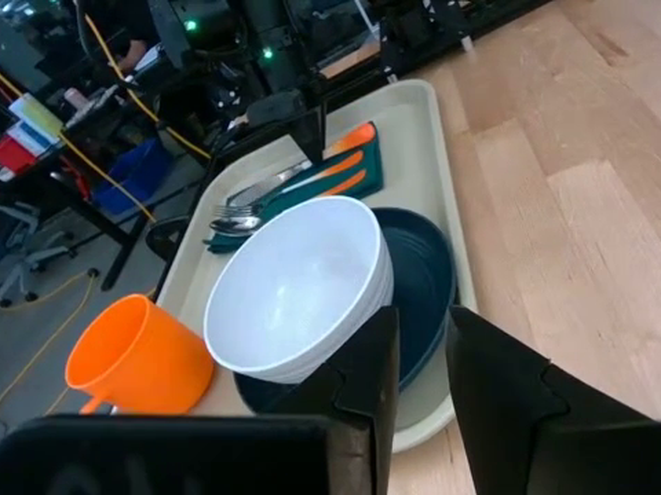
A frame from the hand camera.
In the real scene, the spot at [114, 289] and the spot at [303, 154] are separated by 2.5 metres, point to point.
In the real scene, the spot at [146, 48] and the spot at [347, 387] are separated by 2.9 metres, point to point.
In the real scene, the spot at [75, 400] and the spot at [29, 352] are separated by 0.9 metres, point to point.
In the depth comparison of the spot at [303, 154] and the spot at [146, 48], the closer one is the spot at [303, 154].
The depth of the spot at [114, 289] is 2.7 metres.
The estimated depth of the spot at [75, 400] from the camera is 2.2 metres.
